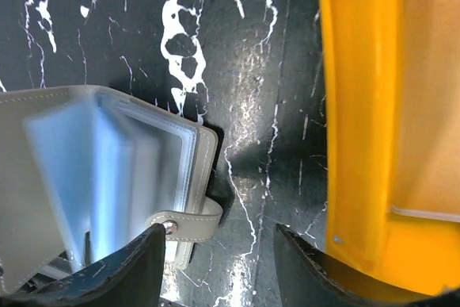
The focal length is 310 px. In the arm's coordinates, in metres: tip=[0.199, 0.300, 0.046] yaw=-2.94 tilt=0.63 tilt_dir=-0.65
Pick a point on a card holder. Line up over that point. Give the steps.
Card holder: at (20, 226)
Spot straight below the gripper: (247, 205)
Error right in the picture ≈ -0.087 m
Error up in the picture ≈ 0.004 m
Picture right, in the arm's axes = (cos(yaw), sin(yaw)) = (cos(-2.94), sin(-2.94)) = (-0.980, -0.200)
Picture up, in the arm's axes = (-sin(yaw), cos(yaw)) = (0.200, -0.980)
Move = error right · picture right + error up · picture up = -0.087 · (-0.980, -0.200) + 0.004 · (0.200, -0.980) = (0.086, 0.013) m
Target = tip + move = (0.199, 0.300) + (0.086, 0.013) = (0.285, 0.313) m
Distance to move = √(0.086² + 0.013²) = 0.087 m
Lined up already (within 0.02 m)? 0.087 ≥ 0.02, so no
